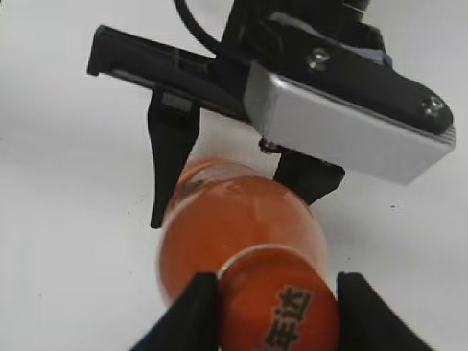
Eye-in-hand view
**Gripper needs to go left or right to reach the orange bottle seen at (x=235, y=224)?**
Going by the photo, left.

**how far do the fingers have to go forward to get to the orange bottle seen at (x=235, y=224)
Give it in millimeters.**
27 millimeters in the pointing direction.

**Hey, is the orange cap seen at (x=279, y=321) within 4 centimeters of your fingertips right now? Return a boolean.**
True

